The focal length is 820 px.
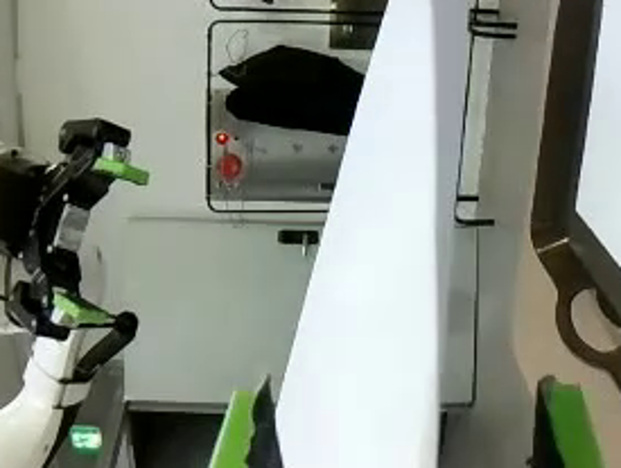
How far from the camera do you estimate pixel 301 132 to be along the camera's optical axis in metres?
4.497

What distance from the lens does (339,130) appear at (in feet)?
14.178

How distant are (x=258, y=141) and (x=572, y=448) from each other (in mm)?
4431

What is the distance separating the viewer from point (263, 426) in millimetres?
134

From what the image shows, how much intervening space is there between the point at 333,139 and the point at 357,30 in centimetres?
65.4

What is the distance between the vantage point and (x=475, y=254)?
184.35 inches

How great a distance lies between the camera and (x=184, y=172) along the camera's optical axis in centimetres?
451.6

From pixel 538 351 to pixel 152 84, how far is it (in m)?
3.810

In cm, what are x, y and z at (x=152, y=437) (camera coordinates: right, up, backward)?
(-104.8, -133.0, -518.1)

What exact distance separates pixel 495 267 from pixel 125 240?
6.934 ft

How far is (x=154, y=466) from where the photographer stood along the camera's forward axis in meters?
5.242

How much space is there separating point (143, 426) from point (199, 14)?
263.8cm

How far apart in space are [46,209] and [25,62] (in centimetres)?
404.9

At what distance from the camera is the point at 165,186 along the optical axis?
179.18 inches

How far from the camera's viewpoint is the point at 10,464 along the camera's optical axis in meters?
0.773

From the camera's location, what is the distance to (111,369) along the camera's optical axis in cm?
500.4

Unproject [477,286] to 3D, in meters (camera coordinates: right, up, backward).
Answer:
(0.956, -0.304, -4.619)

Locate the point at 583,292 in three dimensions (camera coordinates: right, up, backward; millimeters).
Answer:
(218, -49, -629)
